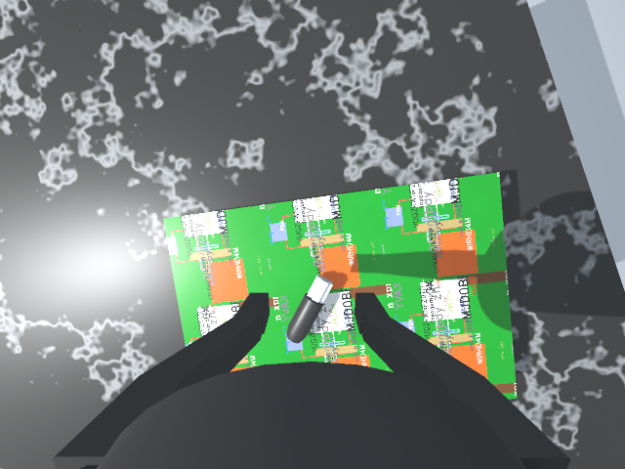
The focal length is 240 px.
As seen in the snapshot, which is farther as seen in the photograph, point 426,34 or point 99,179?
point 99,179

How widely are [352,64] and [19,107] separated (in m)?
0.273

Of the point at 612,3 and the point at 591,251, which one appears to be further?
the point at 612,3

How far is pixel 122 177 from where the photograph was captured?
199 mm

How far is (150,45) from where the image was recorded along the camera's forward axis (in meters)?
0.190

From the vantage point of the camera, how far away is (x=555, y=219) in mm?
185

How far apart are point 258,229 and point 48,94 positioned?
21.0 cm

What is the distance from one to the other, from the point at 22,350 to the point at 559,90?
1.727 m

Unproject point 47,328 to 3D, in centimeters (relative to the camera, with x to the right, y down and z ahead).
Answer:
(-23.3, 8.3, 21.3)

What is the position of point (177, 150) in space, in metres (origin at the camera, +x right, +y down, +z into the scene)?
(-0.109, -0.067, 0.195)

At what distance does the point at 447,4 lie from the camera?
0.178 metres

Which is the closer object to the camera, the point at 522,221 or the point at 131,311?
the point at 522,221

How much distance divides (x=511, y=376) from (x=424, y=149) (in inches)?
6.86

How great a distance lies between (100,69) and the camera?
194 millimetres

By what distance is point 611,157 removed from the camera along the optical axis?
1.059 metres

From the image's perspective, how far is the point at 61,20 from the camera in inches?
7.57

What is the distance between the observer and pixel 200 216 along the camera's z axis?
172 millimetres
